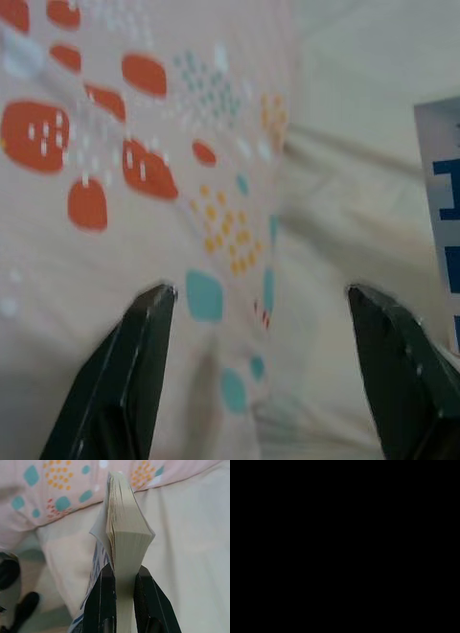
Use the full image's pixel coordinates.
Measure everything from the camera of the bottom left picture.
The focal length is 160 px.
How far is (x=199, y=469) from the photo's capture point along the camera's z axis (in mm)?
352

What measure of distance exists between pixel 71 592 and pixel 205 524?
28.2 centimetres

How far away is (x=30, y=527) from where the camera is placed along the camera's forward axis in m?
0.315

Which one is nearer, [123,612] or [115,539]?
[115,539]

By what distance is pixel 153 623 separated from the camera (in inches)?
2.71

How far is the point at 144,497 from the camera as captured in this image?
1.127 ft

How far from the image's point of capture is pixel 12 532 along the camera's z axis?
309 mm

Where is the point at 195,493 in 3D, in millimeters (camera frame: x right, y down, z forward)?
(169, -111, 345)

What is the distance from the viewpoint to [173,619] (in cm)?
6.7

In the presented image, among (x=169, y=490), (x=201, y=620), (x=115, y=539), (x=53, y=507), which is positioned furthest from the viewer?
(x=169, y=490)

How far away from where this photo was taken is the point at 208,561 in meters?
0.288

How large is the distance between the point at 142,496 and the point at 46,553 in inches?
9.06

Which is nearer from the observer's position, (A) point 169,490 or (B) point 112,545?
(B) point 112,545

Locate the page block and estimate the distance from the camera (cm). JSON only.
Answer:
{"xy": [126, 544], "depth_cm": 8.0}

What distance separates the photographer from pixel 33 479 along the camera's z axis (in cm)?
26.5

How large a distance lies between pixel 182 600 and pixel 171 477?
0.242 m

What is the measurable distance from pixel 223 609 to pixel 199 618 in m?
0.040

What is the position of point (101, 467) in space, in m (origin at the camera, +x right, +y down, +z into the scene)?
(-0.025, -0.140, 0.288)
